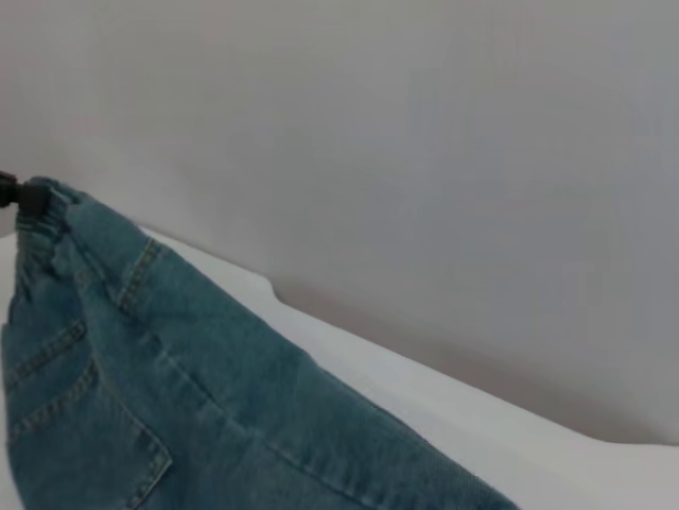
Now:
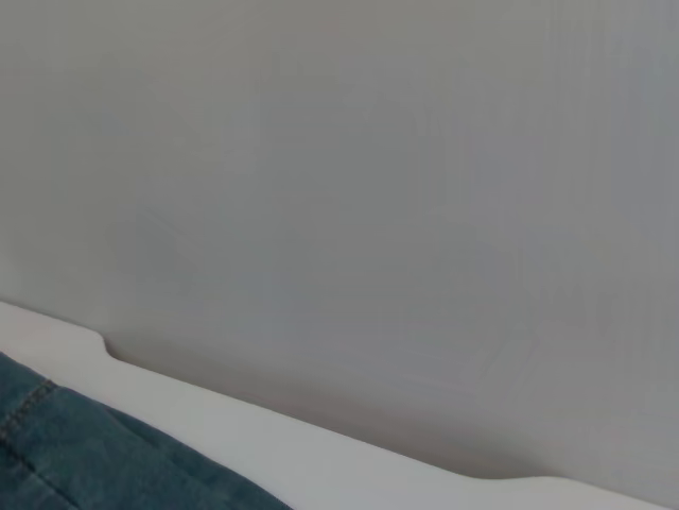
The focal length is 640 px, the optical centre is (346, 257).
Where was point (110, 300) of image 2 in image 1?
[280, 253]
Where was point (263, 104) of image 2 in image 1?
[428, 98]
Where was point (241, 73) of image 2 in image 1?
[410, 70]
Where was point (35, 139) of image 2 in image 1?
[224, 114]
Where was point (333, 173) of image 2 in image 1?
[488, 163]
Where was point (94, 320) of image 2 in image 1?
[265, 268]
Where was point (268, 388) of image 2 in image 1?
[413, 341]
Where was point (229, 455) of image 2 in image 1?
[382, 396]
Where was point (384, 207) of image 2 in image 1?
[533, 196]
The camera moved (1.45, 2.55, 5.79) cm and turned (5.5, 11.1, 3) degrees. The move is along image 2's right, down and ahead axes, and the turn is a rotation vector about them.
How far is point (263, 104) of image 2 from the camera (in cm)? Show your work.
Match in image 1: (428, 98)
Lens distortion: small
With the camera's turn undone = (428, 98) rotated by (-5.5, -11.1, -3) degrees = (296, 162)
Disparity in y = 162 - 104 = 58 px
Pixels from centre = 162 - 257 = -95 px
Depth = (focal length · move down - pixels from centre · move ahead) / disparity = (640 · 2.55 - (-95) · 5.79) / 58 = (1632 - (-550.05)) / 58 = 2182.05 / 58 = 37.6 cm
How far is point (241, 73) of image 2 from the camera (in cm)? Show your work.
Match in image 1: (410, 70)
Lens distortion: small
With the camera's turn undone = (410, 70) rotated by (-5.5, -11.1, -3) degrees = (277, 135)
Disparity in y = 135 - 73 = 62 px
Pixels from centre = 135 - 257 = -122 px
Depth = (focal length · move down - pixels from centre · move ahead) / disparity = (640 · 2.55 - (-122) · 5.79) / 62 = (1632 - (-706.38)) / 62 = 2338.38 / 62 = 37.7 cm
